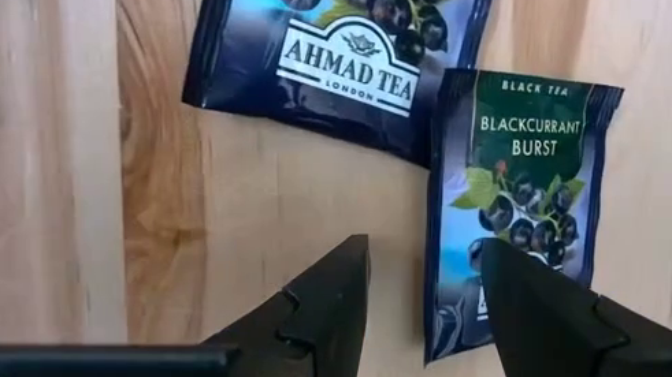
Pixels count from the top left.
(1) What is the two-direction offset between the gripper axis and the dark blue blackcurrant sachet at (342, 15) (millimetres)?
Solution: Left by 21 millimetres and up by 57 millimetres.
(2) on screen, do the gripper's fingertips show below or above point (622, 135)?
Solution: Below.
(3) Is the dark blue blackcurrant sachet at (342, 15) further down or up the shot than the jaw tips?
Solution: Up.
